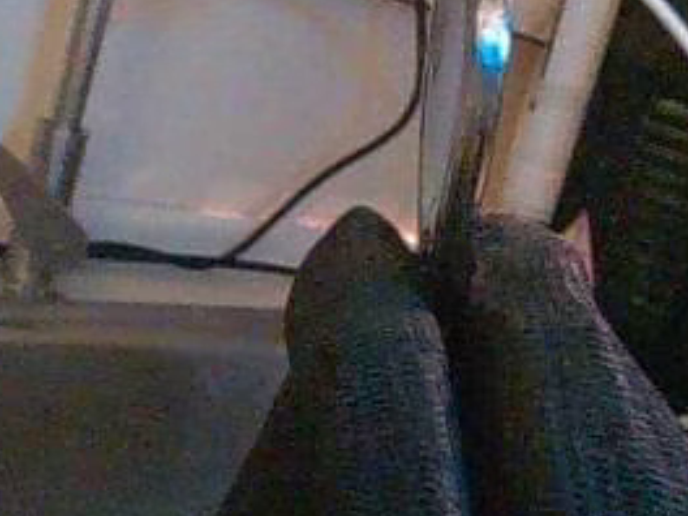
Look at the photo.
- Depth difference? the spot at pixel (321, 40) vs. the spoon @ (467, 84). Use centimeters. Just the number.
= 57.4
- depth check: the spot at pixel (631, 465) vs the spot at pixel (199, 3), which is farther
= spot at pixel (199, 3)
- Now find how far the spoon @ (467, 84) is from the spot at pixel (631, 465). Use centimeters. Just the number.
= 3.0
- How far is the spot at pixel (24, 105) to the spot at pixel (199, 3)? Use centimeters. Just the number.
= 11.6
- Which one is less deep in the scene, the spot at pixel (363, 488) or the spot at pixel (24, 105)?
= spot at pixel (363, 488)
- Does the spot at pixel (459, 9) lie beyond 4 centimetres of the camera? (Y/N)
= Y
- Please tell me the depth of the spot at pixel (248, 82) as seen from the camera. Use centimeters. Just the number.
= 63.0
